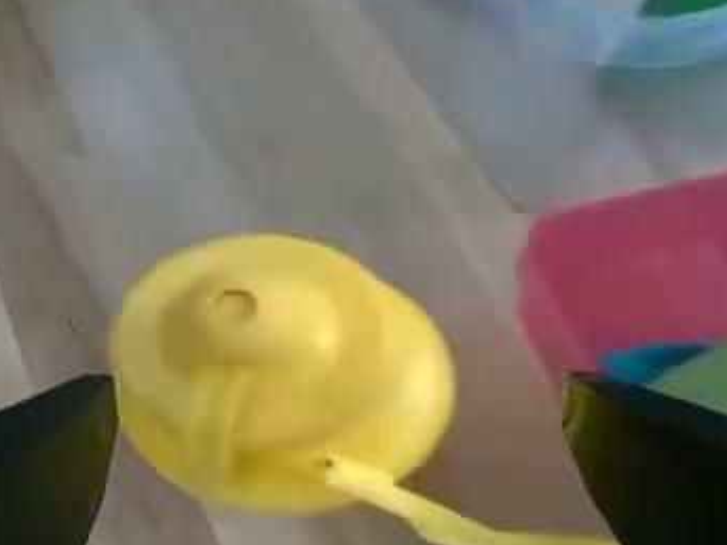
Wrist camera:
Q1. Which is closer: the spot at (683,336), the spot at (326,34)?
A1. spot at (683,336)

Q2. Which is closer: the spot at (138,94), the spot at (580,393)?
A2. spot at (580,393)

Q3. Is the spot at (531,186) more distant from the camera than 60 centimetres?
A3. Nope

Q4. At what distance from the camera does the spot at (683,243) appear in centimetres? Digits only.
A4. 27.4

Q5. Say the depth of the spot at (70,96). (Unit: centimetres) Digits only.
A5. 31.2

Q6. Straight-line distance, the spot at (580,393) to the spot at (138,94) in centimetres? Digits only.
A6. 26.3

